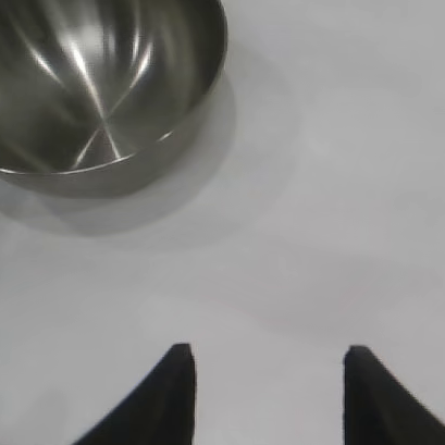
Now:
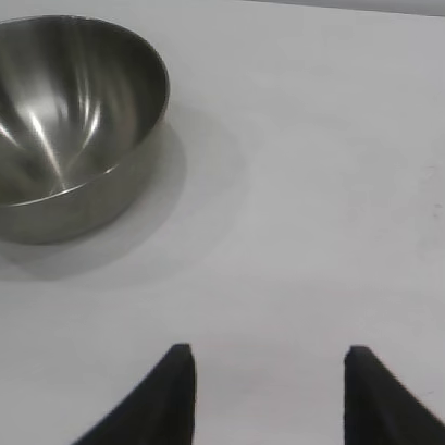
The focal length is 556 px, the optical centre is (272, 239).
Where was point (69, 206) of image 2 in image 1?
[114, 171]
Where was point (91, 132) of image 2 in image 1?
[141, 70]
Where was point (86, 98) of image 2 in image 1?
[136, 32]
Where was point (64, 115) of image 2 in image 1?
[111, 49]
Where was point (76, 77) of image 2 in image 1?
[125, 6]
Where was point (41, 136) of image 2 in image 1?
[84, 72]
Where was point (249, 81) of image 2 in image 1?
[313, 19]
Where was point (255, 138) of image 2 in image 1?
[313, 93]
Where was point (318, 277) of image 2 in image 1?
[365, 265]
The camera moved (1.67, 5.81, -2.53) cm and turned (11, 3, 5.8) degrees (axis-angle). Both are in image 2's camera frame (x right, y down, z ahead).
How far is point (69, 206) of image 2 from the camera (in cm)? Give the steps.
Same point in image 1: (114, 171)
Lens distortion: small
Without the rotation = (114, 171) rotated by (-11, -3, -5.8) degrees = (82, 296)
Shift in y = 296 - 206 = 90 px
Pixels from centre = 296 - 239 = 57 px
Depth = (focal length * move down - pixels from centre * move ahead) / shift = (556 * 5.81 - 57 * (-2.53)) / 90 = (3230.36 - (-144.21)) / 90 = 3374.57 / 90 = 37.5 cm
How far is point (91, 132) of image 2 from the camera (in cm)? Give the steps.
Same point in image 1: (141, 70)
Lens distortion: small
Without the rotation = (141, 70) rotated by (-11, -3, -5.8) degrees = (104, 195)
Shift in y = 195 - 132 = 63 px
Pixels from centre = 195 - 239 = -44 px
Depth = (focal length * move down - pixels from centre * move ahead) / shift = (556 * 5.81 - (-44) * (-2.53)) / 63 = (3230.36 - 111.32) / 63 = 3119.04 / 63 = 49.5 cm
